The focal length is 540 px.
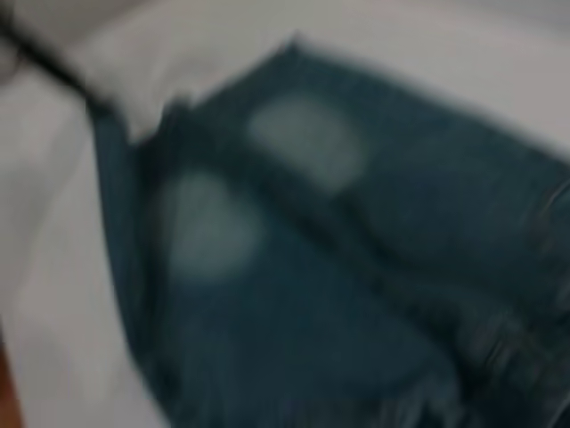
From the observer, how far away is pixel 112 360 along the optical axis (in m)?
0.416

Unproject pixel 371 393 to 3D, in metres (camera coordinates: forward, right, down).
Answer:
(0.328, 0.049, 0.108)

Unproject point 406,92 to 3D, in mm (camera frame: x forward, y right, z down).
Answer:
(504, 107, -114)

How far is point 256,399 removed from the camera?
0.354 meters

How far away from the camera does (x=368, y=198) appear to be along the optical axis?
432 mm

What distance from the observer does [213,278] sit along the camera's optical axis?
0.434m

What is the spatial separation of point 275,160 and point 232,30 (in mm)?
296

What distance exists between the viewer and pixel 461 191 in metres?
0.404

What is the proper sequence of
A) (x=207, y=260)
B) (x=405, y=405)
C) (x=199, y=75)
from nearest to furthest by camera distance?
(x=405, y=405)
(x=207, y=260)
(x=199, y=75)

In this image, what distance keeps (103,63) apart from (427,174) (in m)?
0.553

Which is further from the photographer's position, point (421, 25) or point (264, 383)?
point (421, 25)

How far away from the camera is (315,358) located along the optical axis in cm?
35.7

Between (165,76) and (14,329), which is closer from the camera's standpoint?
(14,329)

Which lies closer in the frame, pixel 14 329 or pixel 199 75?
pixel 14 329

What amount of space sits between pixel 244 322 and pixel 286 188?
13.0cm

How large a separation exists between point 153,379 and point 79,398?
0.061 meters

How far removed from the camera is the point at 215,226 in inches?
18.57

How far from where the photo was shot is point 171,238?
48.2 centimetres

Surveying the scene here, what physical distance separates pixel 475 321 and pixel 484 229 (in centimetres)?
7.3

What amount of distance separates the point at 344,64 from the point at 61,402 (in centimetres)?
40.9

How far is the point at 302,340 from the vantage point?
1.212 ft

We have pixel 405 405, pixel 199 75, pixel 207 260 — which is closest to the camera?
pixel 405 405

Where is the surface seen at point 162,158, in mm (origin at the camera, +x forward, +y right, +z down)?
(569, -135, -60)
